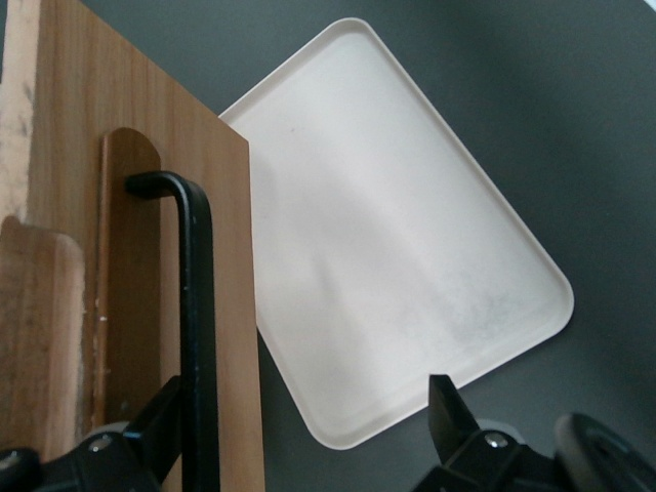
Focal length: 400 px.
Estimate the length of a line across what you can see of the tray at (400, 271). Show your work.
Real size ≈ 38.8 cm
Edge pixels: (240, 98), (461, 385)
Size in the image = √((461 − 240)² + (385 − 98)²) = 362 px
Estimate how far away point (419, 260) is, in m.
0.379
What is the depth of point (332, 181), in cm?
41.9
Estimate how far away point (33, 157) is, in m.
0.130
